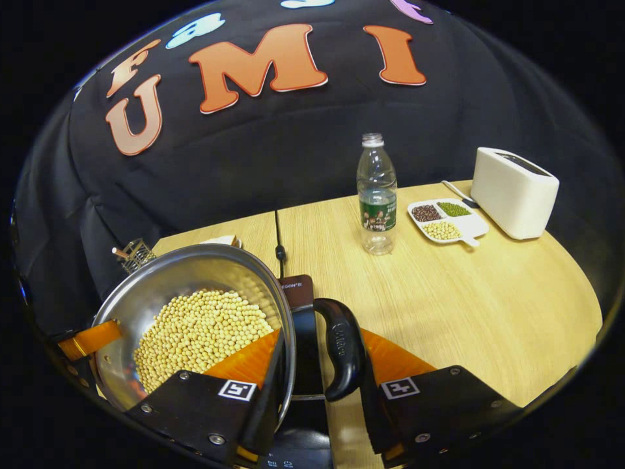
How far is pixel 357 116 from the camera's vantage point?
1.531 ft

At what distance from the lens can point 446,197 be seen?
0.451m

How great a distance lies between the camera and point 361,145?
517 mm

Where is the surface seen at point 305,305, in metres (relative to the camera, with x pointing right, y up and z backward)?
(-0.007, -0.076, -0.188)

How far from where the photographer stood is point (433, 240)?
32.5 centimetres

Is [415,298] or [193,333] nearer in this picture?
[193,333]

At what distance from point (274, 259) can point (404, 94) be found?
1.974 ft

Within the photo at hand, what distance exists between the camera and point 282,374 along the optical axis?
0.288 feet

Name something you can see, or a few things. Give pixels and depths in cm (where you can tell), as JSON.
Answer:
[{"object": "white toaster", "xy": [515, 192]}, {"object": "water bottle", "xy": [377, 195]}, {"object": "black cable", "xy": [280, 255]}, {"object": "pot", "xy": [178, 280], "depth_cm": 20.6}]

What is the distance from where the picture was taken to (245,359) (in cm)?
9.0

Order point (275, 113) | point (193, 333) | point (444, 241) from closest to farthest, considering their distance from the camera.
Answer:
1. point (193, 333)
2. point (444, 241)
3. point (275, 113)

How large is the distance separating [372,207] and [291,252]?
0.178 m

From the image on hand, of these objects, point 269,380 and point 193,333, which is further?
point 193,333

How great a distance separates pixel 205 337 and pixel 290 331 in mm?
116

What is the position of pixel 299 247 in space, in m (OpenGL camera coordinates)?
(-0.025, -0.027, -0.395)

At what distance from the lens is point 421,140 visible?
1.651 ft

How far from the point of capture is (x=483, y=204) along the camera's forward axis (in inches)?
13.86

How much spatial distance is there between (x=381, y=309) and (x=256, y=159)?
0.494 m
